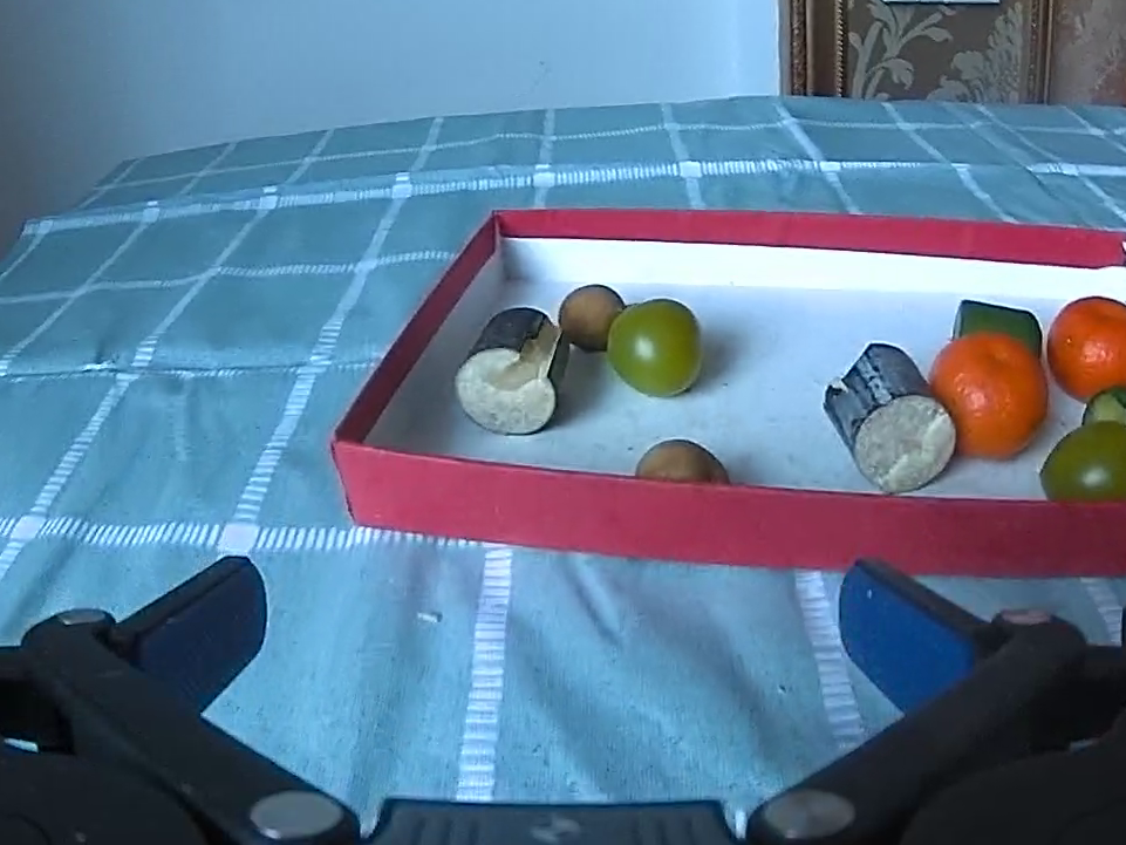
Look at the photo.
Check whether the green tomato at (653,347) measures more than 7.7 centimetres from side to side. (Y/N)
N.
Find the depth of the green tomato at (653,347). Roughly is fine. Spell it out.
Thirty-one centimetres.
